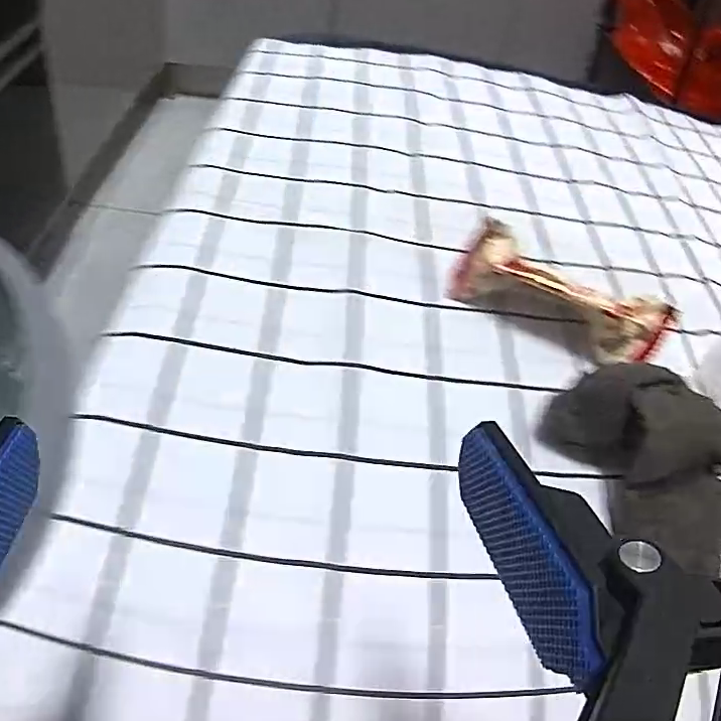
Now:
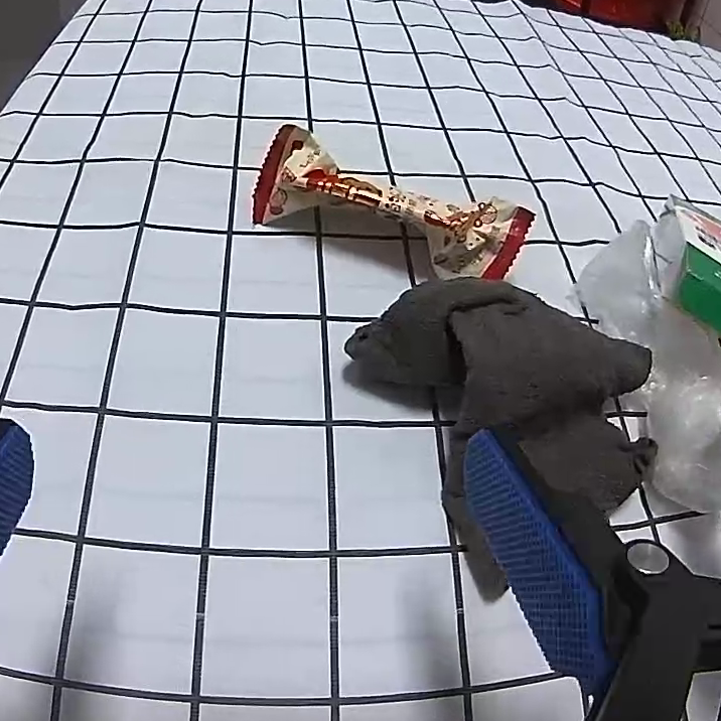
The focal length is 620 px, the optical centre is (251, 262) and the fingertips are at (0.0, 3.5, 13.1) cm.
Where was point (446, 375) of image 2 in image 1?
[618, 438]
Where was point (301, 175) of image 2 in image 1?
[500, 263]
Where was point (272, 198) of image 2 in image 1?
[470, 280]
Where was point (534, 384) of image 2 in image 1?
[679, 448]
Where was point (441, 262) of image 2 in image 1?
[602, 344]
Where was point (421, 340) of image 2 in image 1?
[602, 410]
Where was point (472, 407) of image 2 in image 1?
[641, 465]
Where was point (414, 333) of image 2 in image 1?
[598, 404]
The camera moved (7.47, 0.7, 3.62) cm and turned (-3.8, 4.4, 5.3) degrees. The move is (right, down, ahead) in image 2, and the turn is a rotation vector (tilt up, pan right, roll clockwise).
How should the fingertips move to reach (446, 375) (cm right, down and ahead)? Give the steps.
In image 1: (618, 438)
Lens distortion: too large to triangulate
Depth by eye: about 19.4 cm
Right of the camera: about 6.4 cm
Down from the camera: about 3.7 cm
From the fingertips = (right, down, depth) - fingertips = (6.4, 3.7, 19.4) - (0.0, 3.5, 13.1) = (6.4, 0.2, 6.3) cm
Between the fingers? no
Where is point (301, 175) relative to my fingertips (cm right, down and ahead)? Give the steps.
In image 1: (500, 263)
Lens distortion: too large to triangulate
Depth by eye: about 25.6 cm
Right of the camera = (x - centre x) * depth / focal length = (301 - 251) * 25.6 / 620 = 2.1 cm
Down from the camera = (y - centre y) * depth / focal length = (175 - 262) * 25.6 / 620 = -3.6 cm
From the fingertips = (right, down, depth) - fingertips = (2.1, -3.6, 25.6) - (0.0, 3.5, 13.1) = (2.1, -7.1, 12.5) cm
Between the fingers? no
